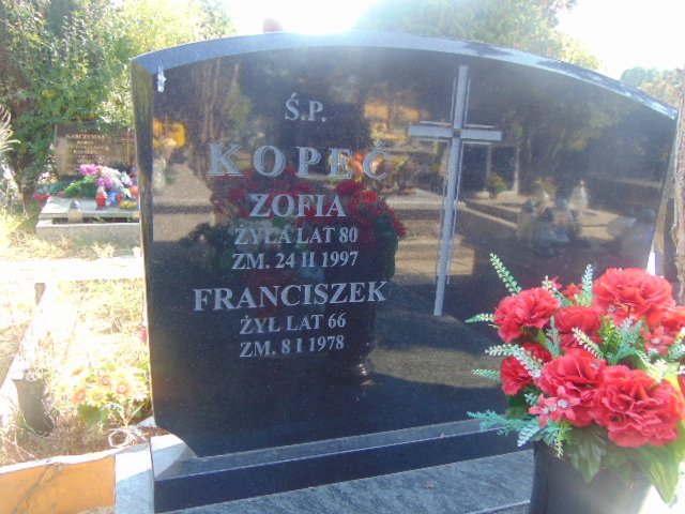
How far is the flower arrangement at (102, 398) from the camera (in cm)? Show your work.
Edge pixels: (66, 395), (150, 395)
Actual span ≈ 20.7 cm
Span in the image = 150 − 66 = 84 px
Focal length ≈ 590 px
Distance = focal length × actual span ÷ span in the image = 590 × 20.7 ÷ 84 = 145.4 cm
